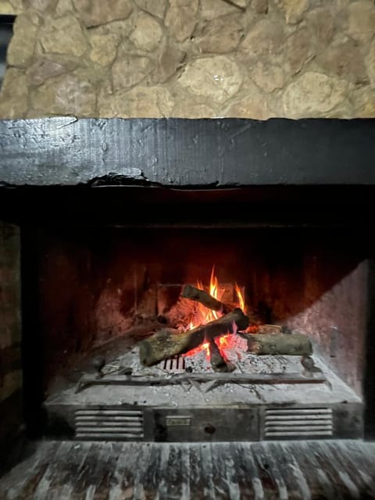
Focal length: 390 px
Prompt: please estimate depth for the firewood near (187,338)
In metres, please.
Response: 0.951

Prompt: hey which is further back, the spot at pixel (295,406) or the spot at pixel (198,174)
Response: spot at pixel (295,406)

Prompt: distance from camera to the spot at pixel (348,325)? In metres, please.
Response: 0.824

Prompt: How far is the spot at pixel (133,73) from me, looking through this camera? In metres, please.
Response: 0.679

Prompt: Distance between the firewood near (187,338) and the spot at pixel (348,325) please
In metres, please.
Response: 0.364

